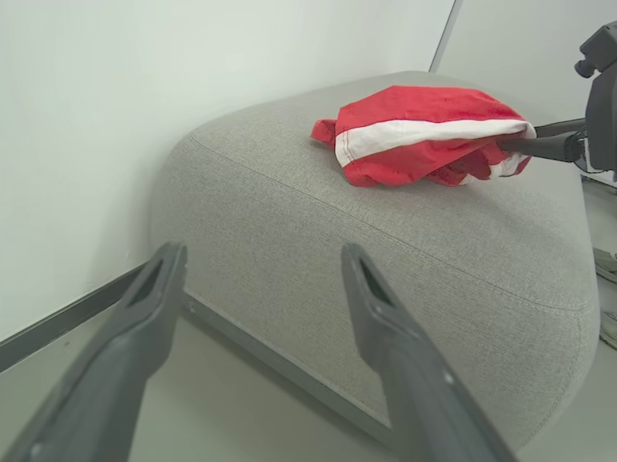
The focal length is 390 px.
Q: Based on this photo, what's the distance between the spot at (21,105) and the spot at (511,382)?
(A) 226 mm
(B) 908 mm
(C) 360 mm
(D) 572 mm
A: D
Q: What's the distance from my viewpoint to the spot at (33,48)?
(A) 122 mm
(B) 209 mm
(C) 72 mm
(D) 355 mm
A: D
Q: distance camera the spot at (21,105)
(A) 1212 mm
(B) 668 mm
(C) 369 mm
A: C
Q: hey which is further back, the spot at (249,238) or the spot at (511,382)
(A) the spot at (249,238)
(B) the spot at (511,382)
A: A
